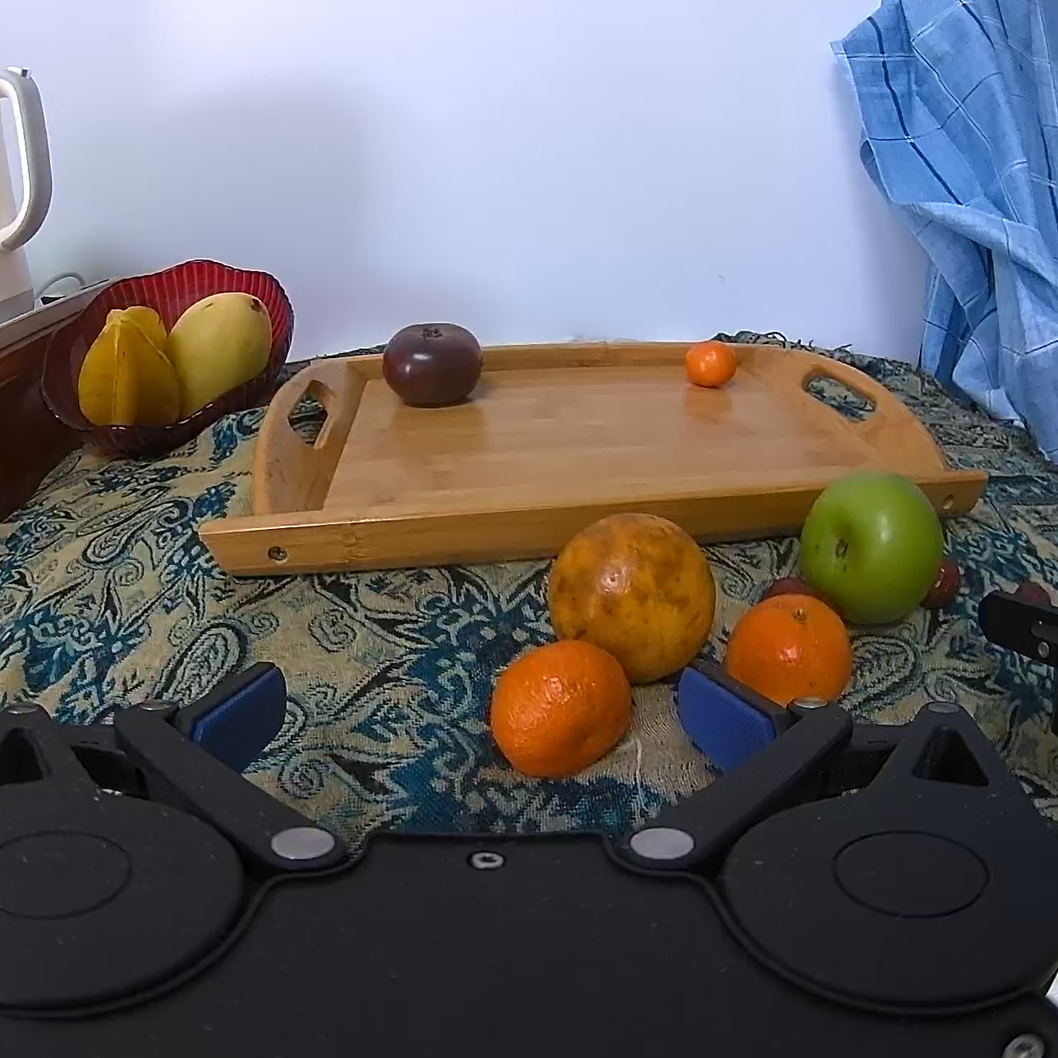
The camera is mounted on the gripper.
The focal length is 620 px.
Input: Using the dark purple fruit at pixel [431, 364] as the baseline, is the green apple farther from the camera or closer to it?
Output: Closer.
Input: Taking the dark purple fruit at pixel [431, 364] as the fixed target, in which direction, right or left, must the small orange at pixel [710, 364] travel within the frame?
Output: Left.
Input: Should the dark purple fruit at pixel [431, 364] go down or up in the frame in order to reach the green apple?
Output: Down.
